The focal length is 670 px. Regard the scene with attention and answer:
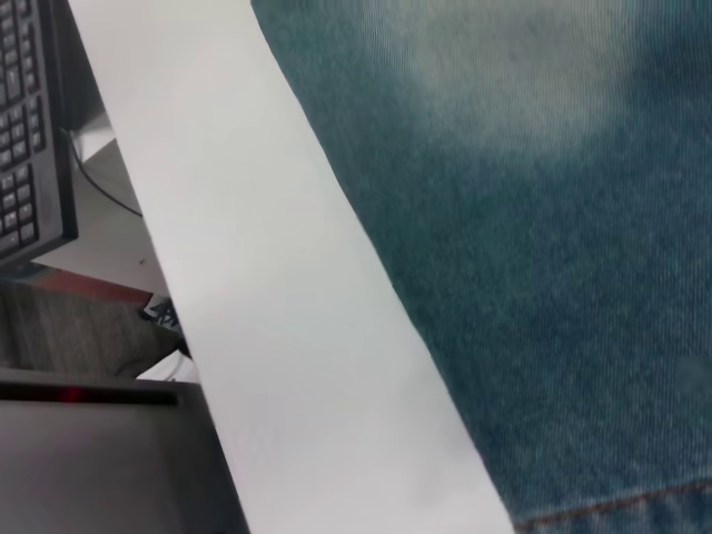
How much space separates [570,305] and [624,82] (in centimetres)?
7.3

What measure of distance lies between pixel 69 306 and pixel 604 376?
181.0 centimetres

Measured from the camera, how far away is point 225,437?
0.26m

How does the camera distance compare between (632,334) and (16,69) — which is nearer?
(632,334)

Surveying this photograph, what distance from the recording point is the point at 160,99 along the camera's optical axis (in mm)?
304

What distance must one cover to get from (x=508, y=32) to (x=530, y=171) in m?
0.05

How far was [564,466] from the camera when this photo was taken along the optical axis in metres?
0.20

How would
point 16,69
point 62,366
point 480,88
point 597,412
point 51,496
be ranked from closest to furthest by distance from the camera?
point 597,412 < point 480,88 < point 51,496 < point 16,69 < point 62,366

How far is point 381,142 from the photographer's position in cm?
25.1

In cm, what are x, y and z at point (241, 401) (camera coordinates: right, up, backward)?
(-4.6, -5.0, -25.5)

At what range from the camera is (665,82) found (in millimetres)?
210

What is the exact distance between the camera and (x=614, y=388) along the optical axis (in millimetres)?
199

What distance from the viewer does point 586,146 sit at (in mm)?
217

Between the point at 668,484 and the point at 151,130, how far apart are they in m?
0.24

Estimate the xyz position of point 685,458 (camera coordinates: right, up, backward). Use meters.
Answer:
(0.089, -0.053, -0.188)

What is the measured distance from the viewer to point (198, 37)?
0.989 feet

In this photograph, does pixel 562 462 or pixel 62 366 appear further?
pixel 62 366

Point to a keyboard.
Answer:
(28, 121)
